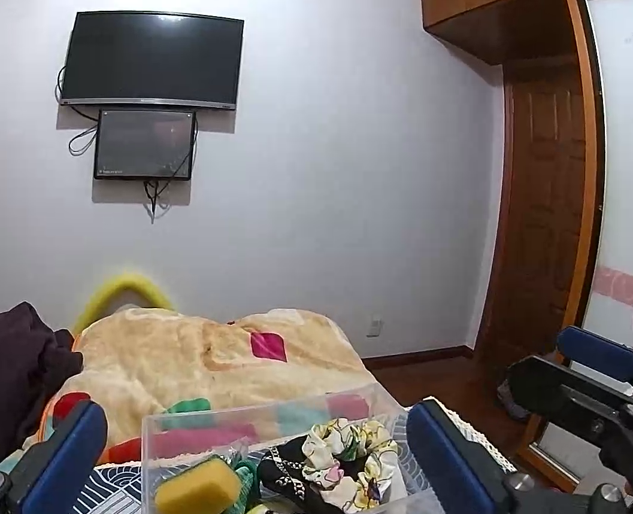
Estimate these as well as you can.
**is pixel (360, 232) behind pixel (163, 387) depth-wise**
Yep

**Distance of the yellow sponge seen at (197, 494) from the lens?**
20.0cm

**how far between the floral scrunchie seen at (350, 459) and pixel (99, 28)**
164.2cm

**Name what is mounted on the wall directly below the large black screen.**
A smaller dark rectangular panel or box

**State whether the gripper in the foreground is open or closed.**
The gripper is open, with its blue-padded jaws spread wide apart.

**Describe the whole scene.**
This is a room with pale walls, a wall-mounted screen, a brown wooden door and a bed or similar surface covered with a cream patterned blanket. In the foreground, a clear plastic container holds a yellow sponge-like block and bunched patterned fabric items. Dark blue and black gripper parts are visible at the edges of the view.

